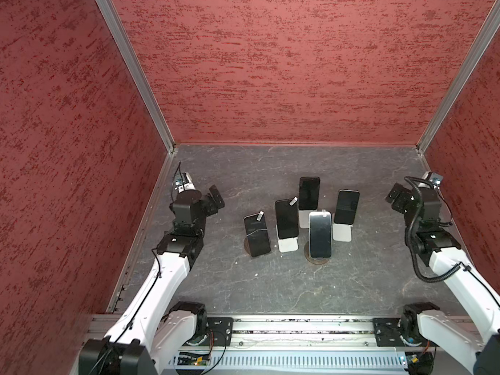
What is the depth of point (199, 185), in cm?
109.4
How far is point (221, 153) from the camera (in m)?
1.21
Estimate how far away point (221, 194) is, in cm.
107.1
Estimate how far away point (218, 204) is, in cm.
76.4
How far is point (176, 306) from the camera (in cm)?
66.6
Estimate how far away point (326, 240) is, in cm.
84.5
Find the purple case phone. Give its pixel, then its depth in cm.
(255, 229), 85.4 cm
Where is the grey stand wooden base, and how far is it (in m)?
(314, 261), 0.887 m
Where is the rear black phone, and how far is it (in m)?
(309, 188), 1.096 m
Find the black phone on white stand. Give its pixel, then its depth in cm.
(288, 206), 84.6 cm
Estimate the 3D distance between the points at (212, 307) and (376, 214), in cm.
66.3
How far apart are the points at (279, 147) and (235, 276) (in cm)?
59.9
